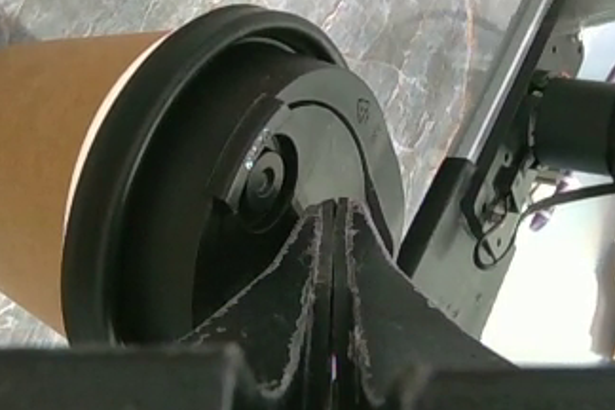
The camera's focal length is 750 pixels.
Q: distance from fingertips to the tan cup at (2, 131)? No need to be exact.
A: roughly 7 centimetres
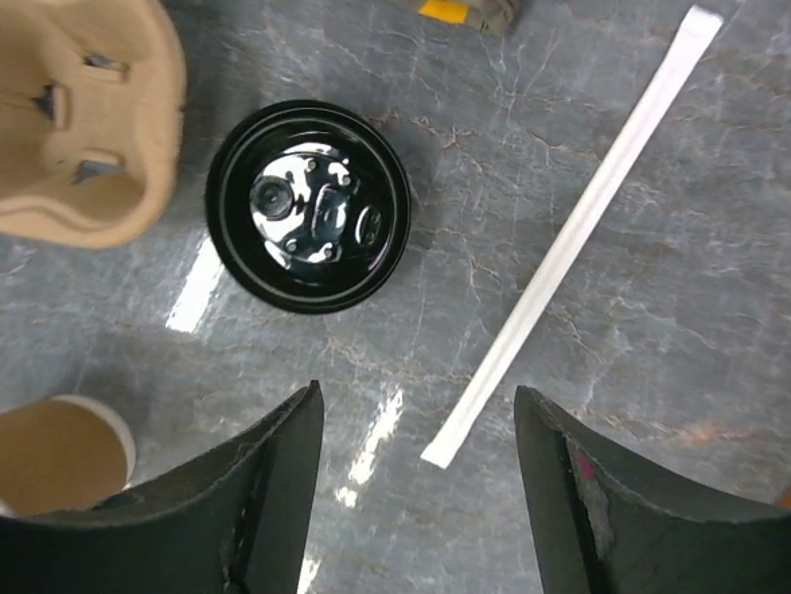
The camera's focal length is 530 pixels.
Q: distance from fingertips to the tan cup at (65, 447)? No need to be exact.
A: roughly 18 centimetres
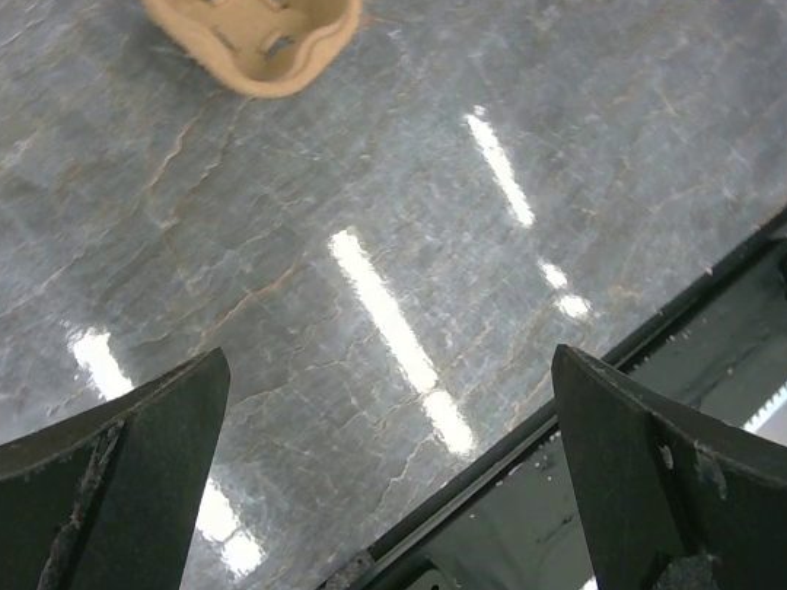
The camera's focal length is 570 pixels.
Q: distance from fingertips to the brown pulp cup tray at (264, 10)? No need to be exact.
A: roughly 28 centimetres
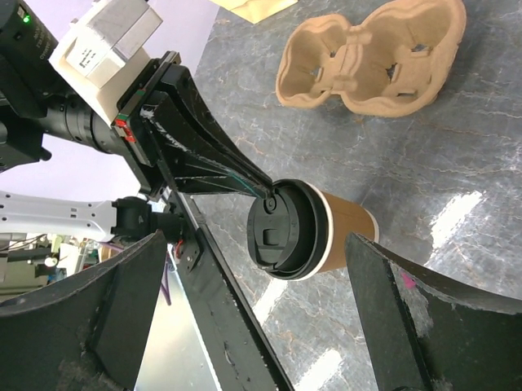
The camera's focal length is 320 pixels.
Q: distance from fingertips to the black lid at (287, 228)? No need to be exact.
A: roughly 11 centimetres
